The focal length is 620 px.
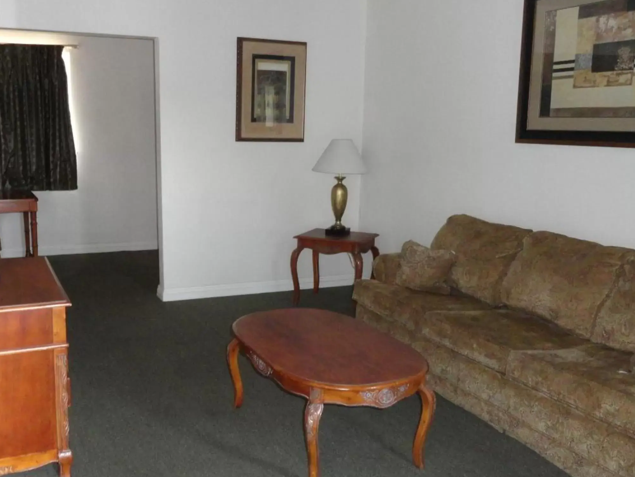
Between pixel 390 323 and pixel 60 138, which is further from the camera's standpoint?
pixel 60 138

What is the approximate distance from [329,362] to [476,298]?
1.37 metres

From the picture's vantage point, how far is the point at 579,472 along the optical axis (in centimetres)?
253

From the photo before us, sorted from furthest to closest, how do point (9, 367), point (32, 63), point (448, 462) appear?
point (32, 63) → point (448, 462) → point (9, 367)

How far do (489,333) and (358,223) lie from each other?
2522 mm

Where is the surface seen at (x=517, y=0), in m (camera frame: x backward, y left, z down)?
(-3.80, -1.17, -1.40)

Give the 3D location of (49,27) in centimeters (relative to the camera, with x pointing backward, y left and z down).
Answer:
(-411, 183, -144)

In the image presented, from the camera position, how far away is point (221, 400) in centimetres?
314

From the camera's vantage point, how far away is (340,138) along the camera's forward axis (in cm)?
516

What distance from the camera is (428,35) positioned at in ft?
14.7

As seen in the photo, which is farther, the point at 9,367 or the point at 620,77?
the point at 620,77

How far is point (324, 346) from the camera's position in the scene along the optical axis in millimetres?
2693

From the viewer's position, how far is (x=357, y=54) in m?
5.19

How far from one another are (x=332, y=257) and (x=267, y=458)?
2.91m

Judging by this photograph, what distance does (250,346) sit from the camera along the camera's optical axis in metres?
2.67

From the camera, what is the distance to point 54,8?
4092mm

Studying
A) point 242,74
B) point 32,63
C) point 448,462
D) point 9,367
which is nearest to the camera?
point 9,367

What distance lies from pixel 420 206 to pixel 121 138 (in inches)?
138

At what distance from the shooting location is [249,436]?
2813 mm

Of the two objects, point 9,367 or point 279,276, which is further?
point 279,276

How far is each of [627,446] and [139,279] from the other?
4136mm

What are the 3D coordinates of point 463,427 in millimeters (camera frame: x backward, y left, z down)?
(-3006, -676, 883)

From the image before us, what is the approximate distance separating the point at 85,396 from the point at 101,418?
277mm
